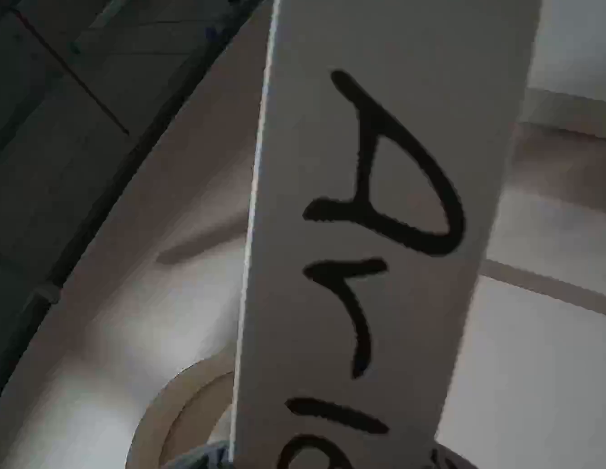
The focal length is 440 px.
In this photo, of the point at x=514, y=435 and the point at x=594, y=242, the one closer to the camera is the point at x=514, y=435.
Relative to the camera, the point at x=7, y=7 sits at a depth of three hundred centimetres.
The nearer to the camera, of the point at x=557, y=431 and the point at x=93, y=8, is the point at x=557, y=431.
Straight-line distance, the point at x=557, y=431 to the point at x=514, y=435: eleven centimetres.
Seen from the camera, the point at x=14, y=144 lies at a depth of three hundred forty centimetres.
